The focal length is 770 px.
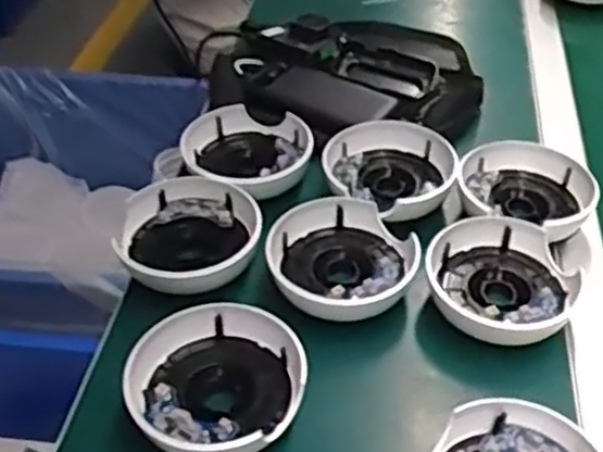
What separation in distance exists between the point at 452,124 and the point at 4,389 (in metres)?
0.539

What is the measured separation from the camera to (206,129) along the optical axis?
726 mm

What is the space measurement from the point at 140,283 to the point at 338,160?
21.5cm

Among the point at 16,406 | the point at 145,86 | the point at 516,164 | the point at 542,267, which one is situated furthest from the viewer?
the point at 145,86

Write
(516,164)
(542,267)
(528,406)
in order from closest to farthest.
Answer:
(528,406)
(542,267)
(516,164)

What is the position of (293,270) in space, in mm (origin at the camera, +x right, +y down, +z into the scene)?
(-6, 35, 610)

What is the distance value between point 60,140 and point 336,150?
591 millimetres

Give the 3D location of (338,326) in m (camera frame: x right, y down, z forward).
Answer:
(0.028, 0.076, 0.581)

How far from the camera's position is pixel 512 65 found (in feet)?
3.168

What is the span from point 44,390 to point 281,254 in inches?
14.04

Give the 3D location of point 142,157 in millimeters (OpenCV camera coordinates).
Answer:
(-239, -104, 1162)

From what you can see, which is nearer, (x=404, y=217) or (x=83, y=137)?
(x=404, y=217)

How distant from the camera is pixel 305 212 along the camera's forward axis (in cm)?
63.3

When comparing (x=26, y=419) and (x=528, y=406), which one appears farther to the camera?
(x=26, y=419)

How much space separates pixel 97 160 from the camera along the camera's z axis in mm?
1168

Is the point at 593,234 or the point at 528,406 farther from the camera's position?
the point at 593,234

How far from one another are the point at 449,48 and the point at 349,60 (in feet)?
0.353

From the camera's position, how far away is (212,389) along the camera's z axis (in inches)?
21.35

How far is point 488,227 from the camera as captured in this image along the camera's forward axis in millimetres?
623

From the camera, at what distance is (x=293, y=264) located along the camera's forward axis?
61.3 centimetres

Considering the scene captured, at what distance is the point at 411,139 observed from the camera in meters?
0.714

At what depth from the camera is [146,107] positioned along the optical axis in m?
1.088

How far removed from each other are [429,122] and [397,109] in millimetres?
41
